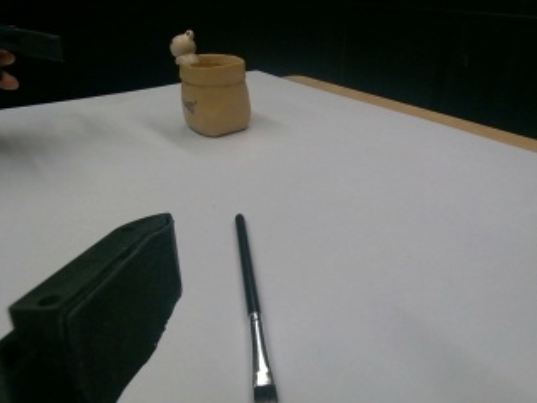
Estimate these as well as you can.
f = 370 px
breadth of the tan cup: 7.3 cm
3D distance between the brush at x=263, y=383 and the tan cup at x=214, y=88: 31.9 cm
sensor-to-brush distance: 16.6 cm
